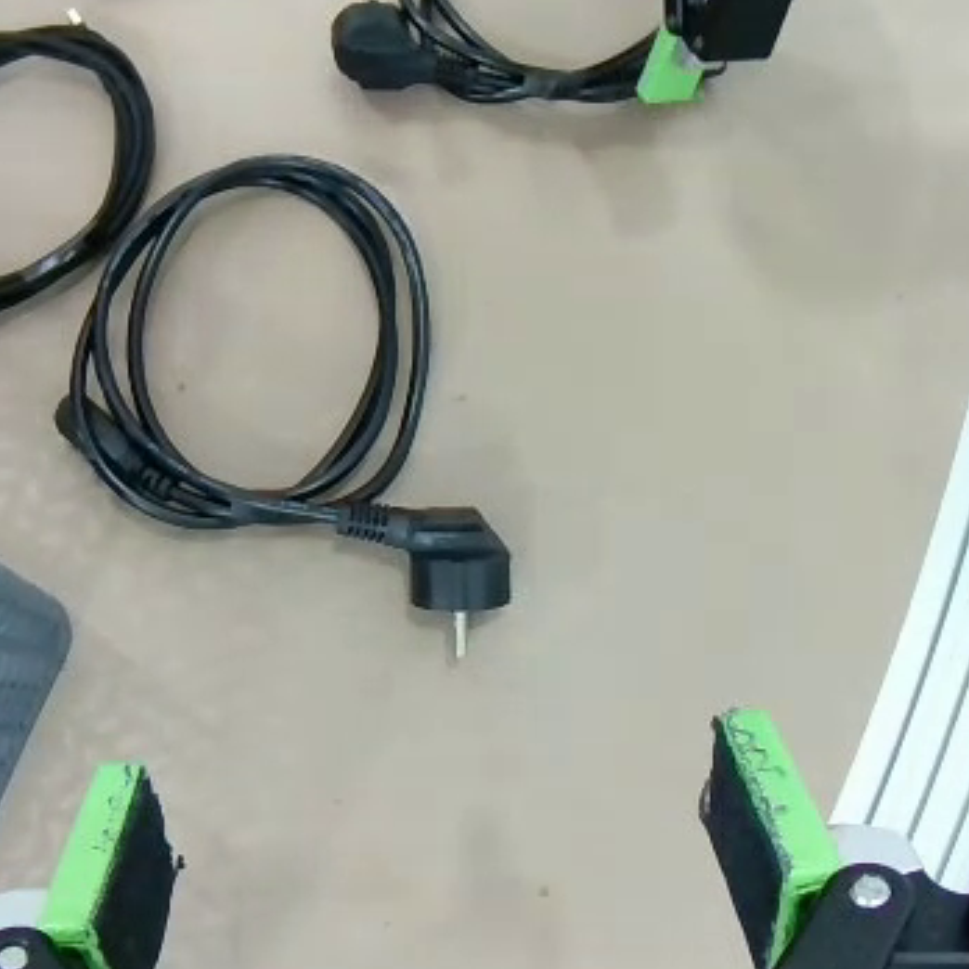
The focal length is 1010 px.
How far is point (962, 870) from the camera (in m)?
0.493
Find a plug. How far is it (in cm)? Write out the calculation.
Position in the image: (377, 54)
Edge pixels: (345, 77), (407, 29)
Size in the image = √((407 - 345)² + (77 - 29)²) = 78 px
True size ≈ 3.5 cm
Depth = focal length · true size / size in the image = 1010 · 3.5 / 78 = 45.3 cm
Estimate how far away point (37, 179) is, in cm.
43.9
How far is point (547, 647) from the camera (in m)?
0.383
